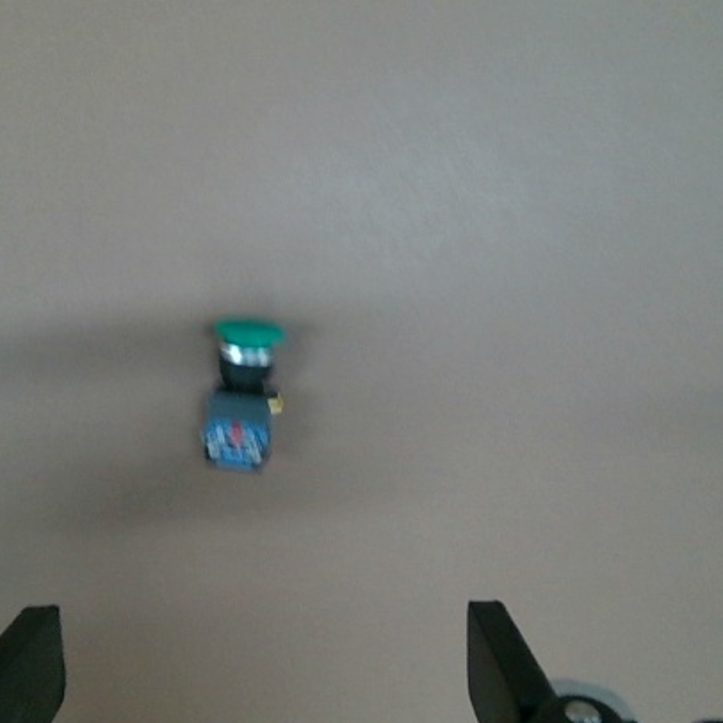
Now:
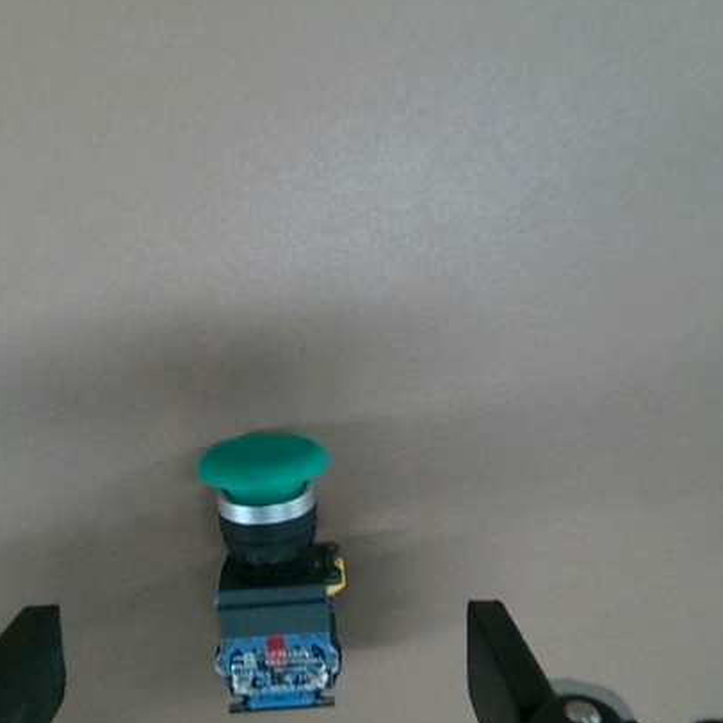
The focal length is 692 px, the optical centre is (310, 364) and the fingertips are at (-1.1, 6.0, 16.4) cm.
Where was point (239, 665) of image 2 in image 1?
[213, 435]
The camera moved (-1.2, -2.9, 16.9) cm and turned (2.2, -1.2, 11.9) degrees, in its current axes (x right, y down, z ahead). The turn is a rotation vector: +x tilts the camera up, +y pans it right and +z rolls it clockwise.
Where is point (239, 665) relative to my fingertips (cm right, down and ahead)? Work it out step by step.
Match in image 1: (213, 435)
Lens distortion: small
Without the rotation = (213, 435) rotated by (-2.2, 1.2, -11.9) degrees = (247, 479)
Parallax in y = 479 − 665 = -186 px
Pixels from centre = 479 − 364 = 115 px
Depth = (focal length × move down − pixels from centre × move ahead) ÷ parallax = (692 × (-2.9) − 115 × 16.9) ÷ (-186) = (-2006.8 − 1943.5) ÷ (-186) = -3950.3 ÷ (-186) = 21.2 cm
Right of the camera = (x − centre x) × depth ÷ focal length = (239 − 310) × 21.2 ÷ 692 = -2.2 cm
Down from the camera = (y − centre y) × depth ÷ focal length = (665 − 364) × 21.2 ÷ 692 = 9.2 cm
From the fingertips = (right, down, depth) − fingertips = (-2.2, 9.2, 21.2) − (-1.1, 6.0, 16.4) = (-1.1, 3.2, 4.8) cm
If I closed now, would that point be between the fingertips? no
